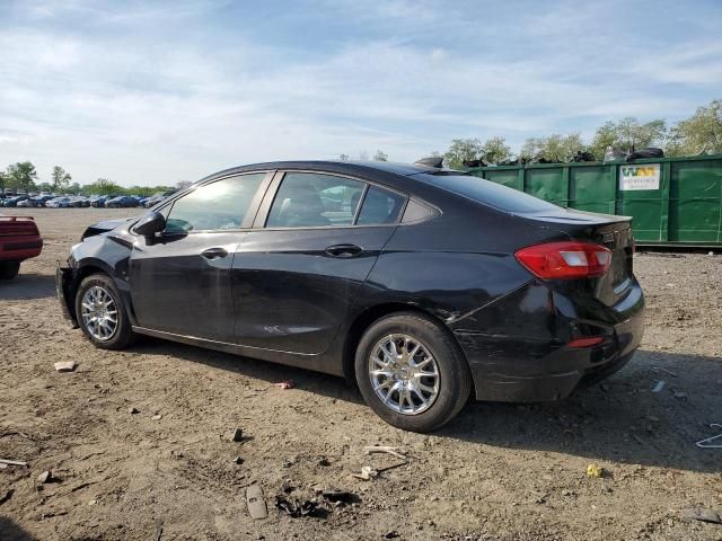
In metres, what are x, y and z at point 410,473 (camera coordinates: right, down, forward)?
(0.26, 1.08, 3.07)

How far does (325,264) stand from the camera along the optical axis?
12.4 feet

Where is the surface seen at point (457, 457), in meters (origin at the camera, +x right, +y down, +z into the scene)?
(0.54, 1.05, 3.27)

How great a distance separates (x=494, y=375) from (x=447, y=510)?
0.83 metres

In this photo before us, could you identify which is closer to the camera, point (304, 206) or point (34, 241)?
point (304, 206)

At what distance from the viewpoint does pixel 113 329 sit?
5.19 m

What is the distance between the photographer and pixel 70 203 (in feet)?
237

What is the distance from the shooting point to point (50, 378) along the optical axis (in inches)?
179

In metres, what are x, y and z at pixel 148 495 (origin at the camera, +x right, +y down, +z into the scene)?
(-1.04, 1.10, 2.84)

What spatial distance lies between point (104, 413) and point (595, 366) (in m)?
3.12

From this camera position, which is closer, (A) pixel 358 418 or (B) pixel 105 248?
(A) pixel 358 418

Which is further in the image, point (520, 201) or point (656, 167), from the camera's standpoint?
point (656, 167)

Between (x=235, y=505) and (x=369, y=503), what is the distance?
64 centimetres

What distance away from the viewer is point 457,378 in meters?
3.33

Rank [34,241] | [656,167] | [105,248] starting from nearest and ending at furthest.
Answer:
[105,248] < [34,241] < [656,167]

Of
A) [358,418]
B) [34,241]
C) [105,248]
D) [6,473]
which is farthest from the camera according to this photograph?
[34,241]

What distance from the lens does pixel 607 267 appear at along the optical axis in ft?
10.8

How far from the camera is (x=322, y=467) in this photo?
3143mm

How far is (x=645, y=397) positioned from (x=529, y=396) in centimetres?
136

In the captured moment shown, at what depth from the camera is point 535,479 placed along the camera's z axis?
119 inches

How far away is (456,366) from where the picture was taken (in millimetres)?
3328

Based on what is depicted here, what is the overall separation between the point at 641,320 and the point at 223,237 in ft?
9.69

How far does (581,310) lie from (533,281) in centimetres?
31
